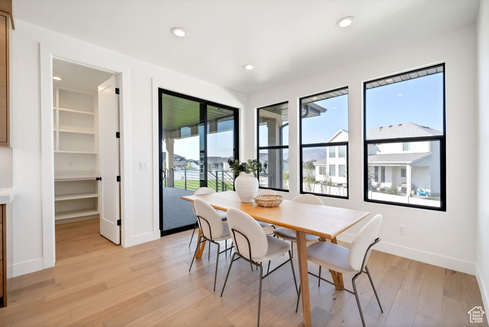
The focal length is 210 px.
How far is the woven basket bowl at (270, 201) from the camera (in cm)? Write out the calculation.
Endpoints: (253, 198), (283, 198)
Real size ≈ 30.4 cm
Size in pixels = 283 - 253 = 30 px
Depth = focal length × real size / size in pixels = 210 × 30.4 / 30 = 212.8 cm
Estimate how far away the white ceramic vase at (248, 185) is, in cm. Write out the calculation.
Endpoints: (244, 171), (244, 202)
Real size ≈ 34.0 cm
Size in pixels = 202 - 171 = 31 px
Depth = focal length × real size / size in pixels = 210 × 34.0 / 31 = 230.3 cm
